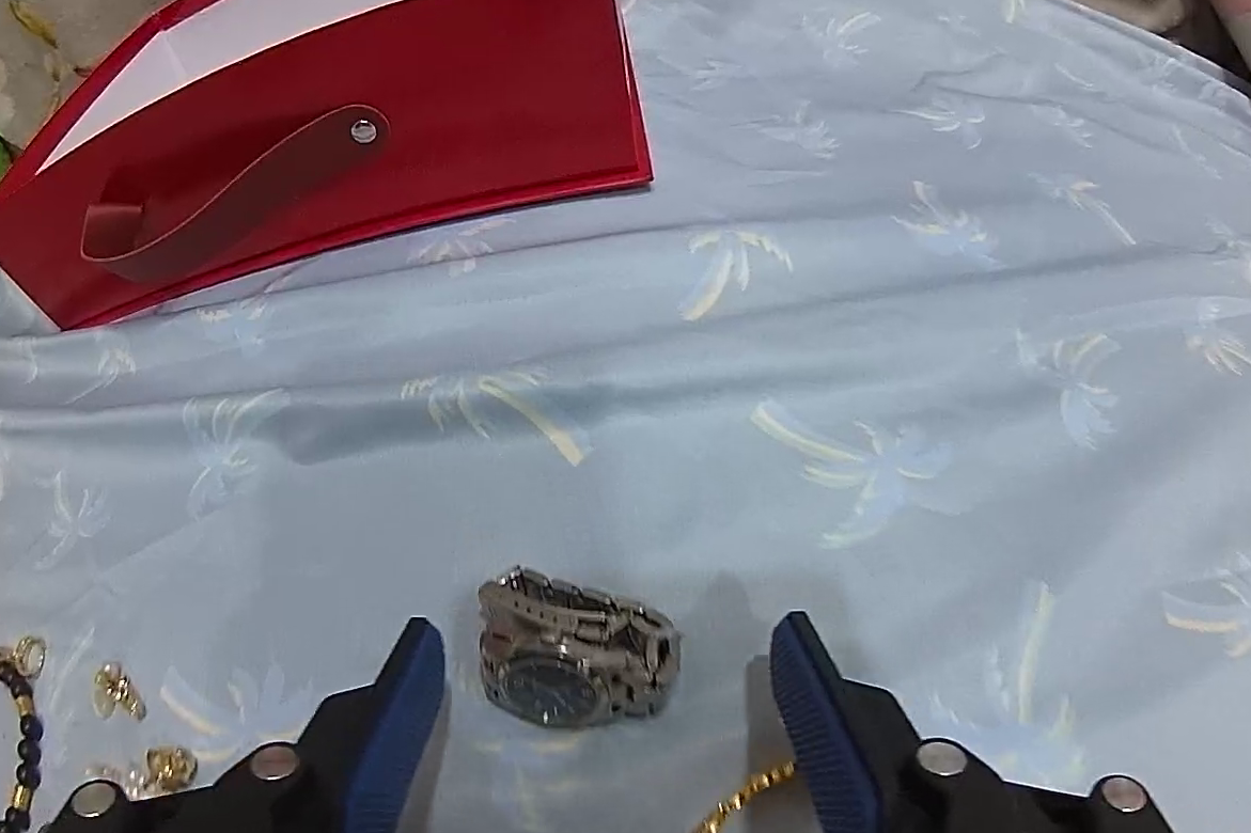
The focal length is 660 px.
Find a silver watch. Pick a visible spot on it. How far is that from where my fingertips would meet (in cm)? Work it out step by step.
Where the fingertips would meet: at (615, 649), depth ≈ 12.9 cm
Silver watch: at (580, 661), depth ≈ 12.2 cm
Forward = object depth - fingertip depth = 12.2 - 12.9 = -0.7 cm
Right of the fingertips ≈ -0.7 cm
Down from the fingertips ≈ 0.0 cm
Straight-line distance = sqrt(forward^2 + right^2 + down^2) = sqrt((-0.7)^2 + (-0.7)^2 + 0.0^2) = 1.0 cm
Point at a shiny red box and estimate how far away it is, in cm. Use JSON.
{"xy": [350, 101], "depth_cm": 19.0}
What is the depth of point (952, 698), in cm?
12.0
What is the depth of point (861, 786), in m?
0.073
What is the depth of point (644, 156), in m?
0.233
